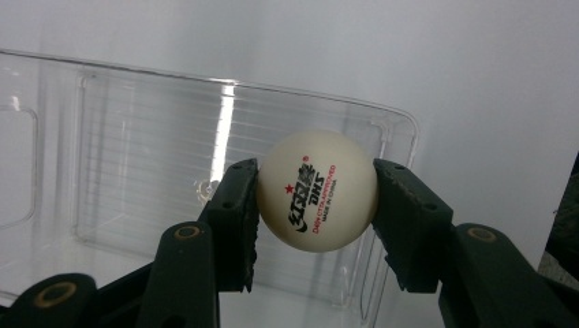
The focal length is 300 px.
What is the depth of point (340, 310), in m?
0.247
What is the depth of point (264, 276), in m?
0.252
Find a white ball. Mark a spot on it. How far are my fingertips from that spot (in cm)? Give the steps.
Where the fingertips would meet: at (314, 183), depth ~ 11.4 cm
White ball: at (316, 176), depth ~ 7.8 cm
Forward = object depth - fingertip depth = 7.8 - 11.4 = -3.6 cm
Right of the fingertips ~ -0.3 cm
Down from the fingertips ~ -0.4 cm
Total distance = sqrt(forward**2 + right**2 + down**2) = sqrt((-3.6)**2 + (-0.3)**2 + (-0.4)**2) = 3.6 cm
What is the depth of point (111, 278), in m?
0.280
